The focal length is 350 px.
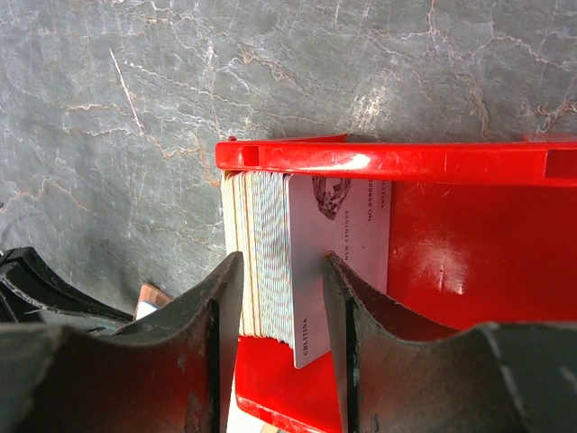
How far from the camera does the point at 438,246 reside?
173mm

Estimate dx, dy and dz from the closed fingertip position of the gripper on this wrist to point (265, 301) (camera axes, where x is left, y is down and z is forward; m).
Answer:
(0.007, 0.020, 0.008)

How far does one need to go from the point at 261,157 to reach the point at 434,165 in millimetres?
57

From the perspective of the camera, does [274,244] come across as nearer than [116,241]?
Yes

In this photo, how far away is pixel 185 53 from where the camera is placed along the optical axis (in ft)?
0.753

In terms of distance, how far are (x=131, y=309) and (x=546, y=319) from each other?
324 mm

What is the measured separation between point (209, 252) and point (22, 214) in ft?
0.981

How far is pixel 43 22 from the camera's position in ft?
0.988

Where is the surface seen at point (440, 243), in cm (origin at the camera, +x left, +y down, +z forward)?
(-7.5, 1.2, 17.2)

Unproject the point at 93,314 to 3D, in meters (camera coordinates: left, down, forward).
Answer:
(0.165, 0.082, 0.299)

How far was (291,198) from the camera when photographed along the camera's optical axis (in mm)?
129

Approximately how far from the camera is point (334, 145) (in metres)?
0.105

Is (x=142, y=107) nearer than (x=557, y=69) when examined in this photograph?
No

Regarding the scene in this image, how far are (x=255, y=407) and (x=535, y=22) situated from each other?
19.6cm

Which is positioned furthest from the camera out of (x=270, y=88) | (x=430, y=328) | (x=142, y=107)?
(x=142, y=107)

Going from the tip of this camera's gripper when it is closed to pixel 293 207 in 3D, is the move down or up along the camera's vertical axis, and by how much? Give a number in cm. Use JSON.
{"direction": "up", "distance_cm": 2.2}

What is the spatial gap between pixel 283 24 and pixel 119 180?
7.56 inches

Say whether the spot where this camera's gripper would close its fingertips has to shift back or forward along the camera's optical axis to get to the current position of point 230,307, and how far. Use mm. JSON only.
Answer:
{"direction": "back", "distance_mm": 41}

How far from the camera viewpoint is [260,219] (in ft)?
0.465

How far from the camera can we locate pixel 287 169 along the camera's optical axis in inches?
4.58

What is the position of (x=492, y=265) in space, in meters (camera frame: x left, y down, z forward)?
(-0.096, 0.022, 0.163)

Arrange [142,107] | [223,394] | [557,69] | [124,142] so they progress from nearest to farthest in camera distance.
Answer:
1. [223,394]
2. [557,69]
3. [142,107]
4. [124,142]

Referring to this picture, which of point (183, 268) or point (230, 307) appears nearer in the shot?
point (230, 307)

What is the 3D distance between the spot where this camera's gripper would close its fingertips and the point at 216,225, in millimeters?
114

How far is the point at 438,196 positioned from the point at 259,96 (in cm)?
11.5

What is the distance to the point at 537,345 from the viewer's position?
0.108 feet

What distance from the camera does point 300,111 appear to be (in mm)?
197
